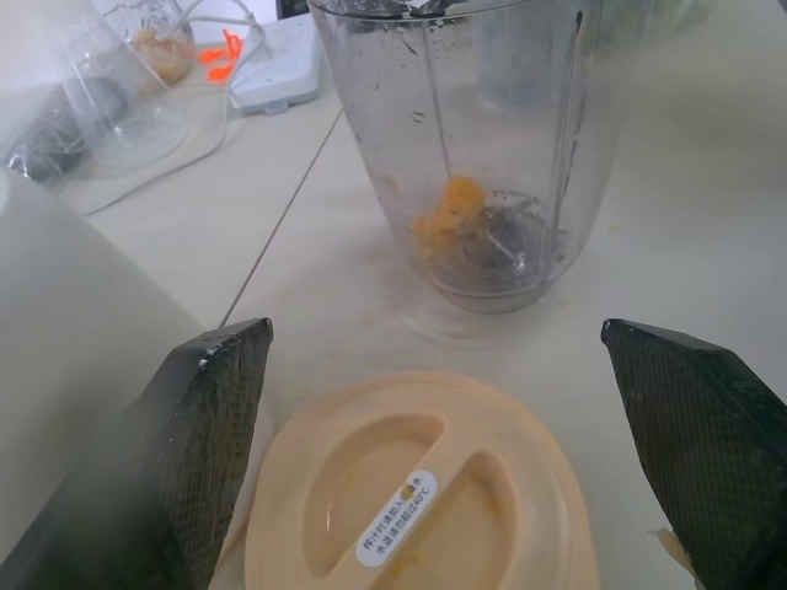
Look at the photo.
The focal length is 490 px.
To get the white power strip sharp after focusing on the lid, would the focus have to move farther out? yes
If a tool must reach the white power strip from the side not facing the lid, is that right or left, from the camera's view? left
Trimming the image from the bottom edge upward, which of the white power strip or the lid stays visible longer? the white power strip
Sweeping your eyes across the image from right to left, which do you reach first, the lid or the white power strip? the lid
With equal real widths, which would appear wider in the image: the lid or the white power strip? the lid
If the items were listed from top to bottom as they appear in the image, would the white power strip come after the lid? no
